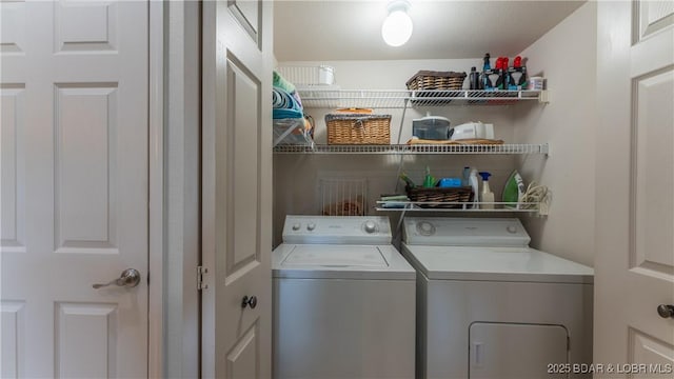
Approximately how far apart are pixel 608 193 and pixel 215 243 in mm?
1362

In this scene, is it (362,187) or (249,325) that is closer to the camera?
(249,325)

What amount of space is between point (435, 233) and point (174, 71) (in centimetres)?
180

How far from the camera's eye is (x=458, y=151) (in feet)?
6.20

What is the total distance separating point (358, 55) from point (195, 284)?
195cm

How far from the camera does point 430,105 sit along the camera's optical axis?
2154 millimetres

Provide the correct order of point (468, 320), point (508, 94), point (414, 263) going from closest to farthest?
point (468, 320), point (414, 263), point (508, 94)

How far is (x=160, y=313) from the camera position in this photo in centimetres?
79

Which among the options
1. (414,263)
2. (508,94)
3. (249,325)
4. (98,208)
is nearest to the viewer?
(98,208)

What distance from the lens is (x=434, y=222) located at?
2039mm

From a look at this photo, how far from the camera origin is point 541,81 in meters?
1.86

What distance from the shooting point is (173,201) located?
2.61 feet

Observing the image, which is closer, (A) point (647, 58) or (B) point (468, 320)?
(A) point (647, 58)

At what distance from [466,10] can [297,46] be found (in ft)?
3.65

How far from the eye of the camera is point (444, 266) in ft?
4.38

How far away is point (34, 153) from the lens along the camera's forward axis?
86 centimetres

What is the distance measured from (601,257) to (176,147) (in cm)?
153

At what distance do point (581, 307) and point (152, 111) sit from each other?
6.05 feet

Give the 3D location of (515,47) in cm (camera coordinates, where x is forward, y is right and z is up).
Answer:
(203, 131, 104)

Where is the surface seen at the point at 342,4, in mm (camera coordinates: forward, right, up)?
(1558, 33, 1038)

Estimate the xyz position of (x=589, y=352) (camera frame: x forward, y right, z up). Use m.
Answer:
(1.23, 1.11, -0.72)

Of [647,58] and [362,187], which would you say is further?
[362,187]

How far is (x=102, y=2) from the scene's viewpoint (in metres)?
0.83
